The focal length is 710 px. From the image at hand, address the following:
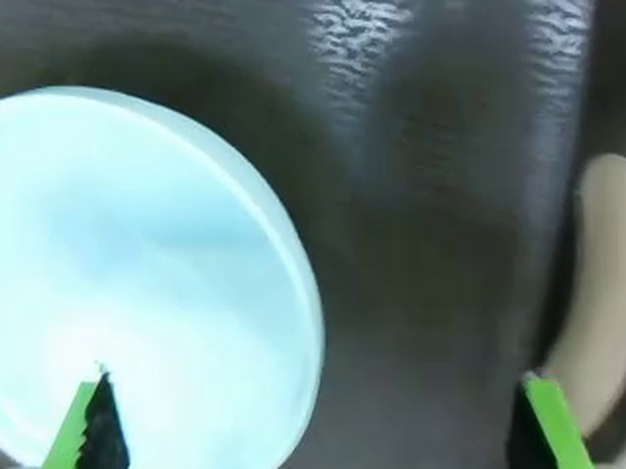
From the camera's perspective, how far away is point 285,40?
18.3 centimetres

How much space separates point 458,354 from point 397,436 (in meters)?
0.04

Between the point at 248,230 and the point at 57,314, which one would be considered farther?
the point at 57,314

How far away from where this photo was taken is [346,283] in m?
0.21

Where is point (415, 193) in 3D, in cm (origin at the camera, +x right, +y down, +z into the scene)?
(2.8, -1.1, 19.3)

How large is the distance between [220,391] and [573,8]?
13.0cm

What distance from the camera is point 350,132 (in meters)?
0.19

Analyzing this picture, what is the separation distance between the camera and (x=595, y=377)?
0.21 meters

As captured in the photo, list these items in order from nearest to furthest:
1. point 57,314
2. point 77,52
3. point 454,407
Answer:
point 57,314, point 77,52, point 454,407

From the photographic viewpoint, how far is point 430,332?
21.0 cm

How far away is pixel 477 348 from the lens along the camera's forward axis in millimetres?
210

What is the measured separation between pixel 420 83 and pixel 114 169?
8.2 centimetres

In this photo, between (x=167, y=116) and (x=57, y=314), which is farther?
(x=57, y=314)

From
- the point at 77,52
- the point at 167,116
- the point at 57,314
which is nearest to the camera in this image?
the point at 167,116

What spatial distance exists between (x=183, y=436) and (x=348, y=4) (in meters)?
0.12

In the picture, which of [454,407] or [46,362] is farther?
[454,407]

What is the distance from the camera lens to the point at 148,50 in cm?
19.1

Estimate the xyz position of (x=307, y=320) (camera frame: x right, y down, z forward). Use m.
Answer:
(-0.001, 0.018, 0.150)

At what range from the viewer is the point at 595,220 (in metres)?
0.19

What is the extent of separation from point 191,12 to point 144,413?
107 millimetres

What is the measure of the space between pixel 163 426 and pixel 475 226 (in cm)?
10.0

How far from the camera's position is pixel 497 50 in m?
0.17

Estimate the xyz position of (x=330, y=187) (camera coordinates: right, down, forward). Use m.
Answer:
(0.005, -0.013, 0.197)
